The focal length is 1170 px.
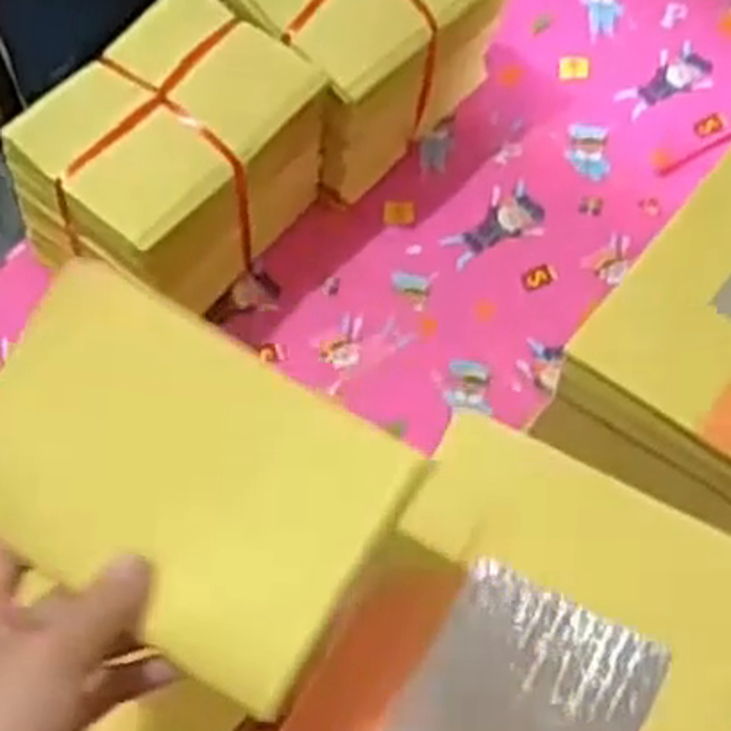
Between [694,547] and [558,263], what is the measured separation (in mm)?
349

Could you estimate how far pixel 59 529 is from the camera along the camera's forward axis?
44.6 cm

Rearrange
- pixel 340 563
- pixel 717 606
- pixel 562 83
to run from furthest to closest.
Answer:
pixel 562 83
pixel 717 606
pixel 340 563

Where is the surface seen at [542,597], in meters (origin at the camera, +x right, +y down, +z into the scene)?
(0.076, 0.100, 0.502)

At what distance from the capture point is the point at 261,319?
77.9 cm

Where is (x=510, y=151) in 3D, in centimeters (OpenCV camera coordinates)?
(10.2, -15.2, 85.7)

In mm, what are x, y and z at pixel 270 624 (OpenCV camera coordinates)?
(-35, 97, 428)

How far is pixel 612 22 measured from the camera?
36.15 inches

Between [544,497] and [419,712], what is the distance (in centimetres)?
10.5

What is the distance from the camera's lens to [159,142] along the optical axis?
694 millimetres

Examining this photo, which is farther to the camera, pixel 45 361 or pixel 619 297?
pixel 619 297

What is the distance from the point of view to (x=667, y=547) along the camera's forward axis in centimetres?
48.9

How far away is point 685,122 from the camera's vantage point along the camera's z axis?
873 millimetres

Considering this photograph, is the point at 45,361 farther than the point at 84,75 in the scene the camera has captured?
No

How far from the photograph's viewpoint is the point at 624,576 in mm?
492

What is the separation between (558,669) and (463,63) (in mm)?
475

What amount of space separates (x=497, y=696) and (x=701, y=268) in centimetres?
23.8

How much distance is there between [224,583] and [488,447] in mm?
141

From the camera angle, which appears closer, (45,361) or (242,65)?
(45,361)

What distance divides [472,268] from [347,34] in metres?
0.176

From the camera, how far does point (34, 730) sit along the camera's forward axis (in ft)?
1.249

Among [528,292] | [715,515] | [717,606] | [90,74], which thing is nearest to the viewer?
[717,606]

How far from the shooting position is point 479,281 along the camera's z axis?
80.3 centimetres
